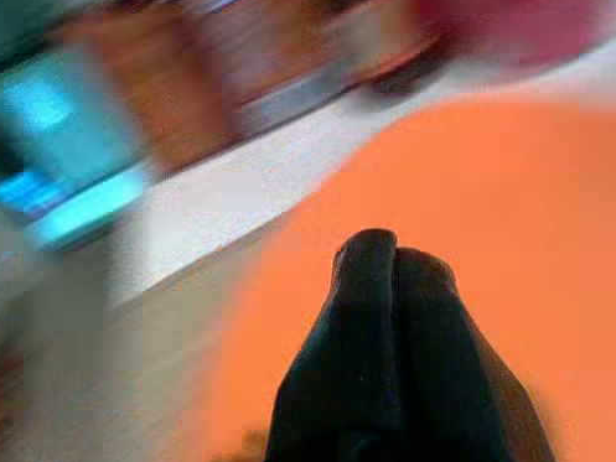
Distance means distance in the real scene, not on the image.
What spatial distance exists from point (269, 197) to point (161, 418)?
15.4 centimetres

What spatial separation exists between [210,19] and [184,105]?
66 millimetres

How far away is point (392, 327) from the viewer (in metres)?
0.07

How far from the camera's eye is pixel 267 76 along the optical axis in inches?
14.61

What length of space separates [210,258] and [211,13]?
17.2 centimetres

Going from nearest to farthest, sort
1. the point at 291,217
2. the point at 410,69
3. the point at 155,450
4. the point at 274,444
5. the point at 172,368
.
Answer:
the point at 274,444 → the point at 155,450 → the point at 172,368 → the point at 291,217 → the point at 410,69

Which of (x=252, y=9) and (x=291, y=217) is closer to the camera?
(x=291, y=217)

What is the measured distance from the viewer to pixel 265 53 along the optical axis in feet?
1.19

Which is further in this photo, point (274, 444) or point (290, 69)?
point (290, 69)

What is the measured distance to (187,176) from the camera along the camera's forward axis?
15.84 inches

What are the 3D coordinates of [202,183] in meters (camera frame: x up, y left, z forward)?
(0.036, 0.078, 0.381)

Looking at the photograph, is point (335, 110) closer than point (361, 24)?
No

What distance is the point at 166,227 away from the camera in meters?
0.35

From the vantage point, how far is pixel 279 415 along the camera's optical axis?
6.4 cm

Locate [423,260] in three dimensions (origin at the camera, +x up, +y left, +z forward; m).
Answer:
(-0.005, -0.019, 0.082)

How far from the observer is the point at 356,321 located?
0.217ft

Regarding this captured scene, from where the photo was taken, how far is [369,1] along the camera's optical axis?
1.012 feet

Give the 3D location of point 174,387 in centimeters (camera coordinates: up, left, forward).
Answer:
(-6.8, 5.7, 22.0)

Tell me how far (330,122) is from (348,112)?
0.02 m

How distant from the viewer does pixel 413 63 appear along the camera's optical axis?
33.5 centimetres

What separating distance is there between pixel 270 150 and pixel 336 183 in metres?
0.10

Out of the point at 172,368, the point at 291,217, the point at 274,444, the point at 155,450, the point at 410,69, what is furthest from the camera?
the point at 410,69

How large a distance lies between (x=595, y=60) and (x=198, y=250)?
26.9 cm
